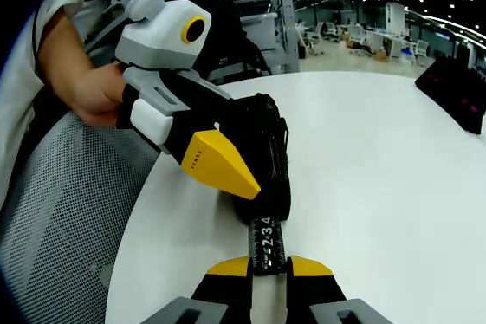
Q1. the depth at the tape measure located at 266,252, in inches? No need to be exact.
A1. Estimated at 4 in.

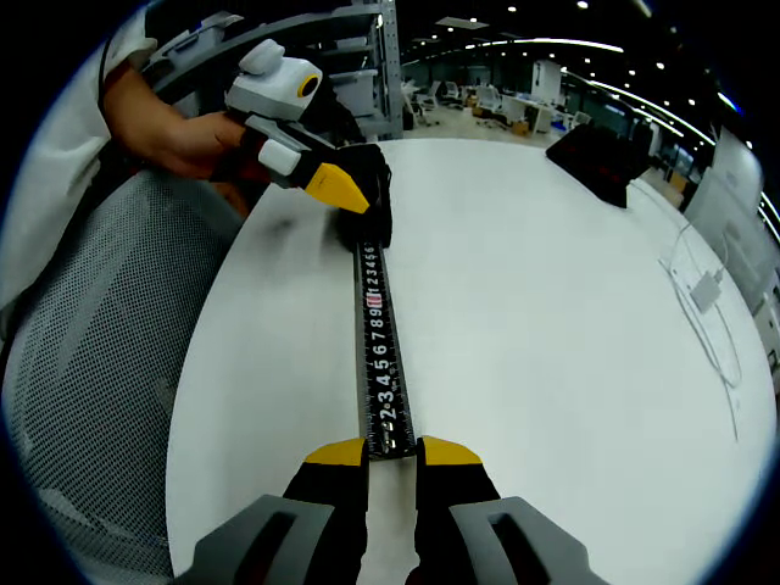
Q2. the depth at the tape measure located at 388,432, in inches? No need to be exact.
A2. Estimated at 4 in.

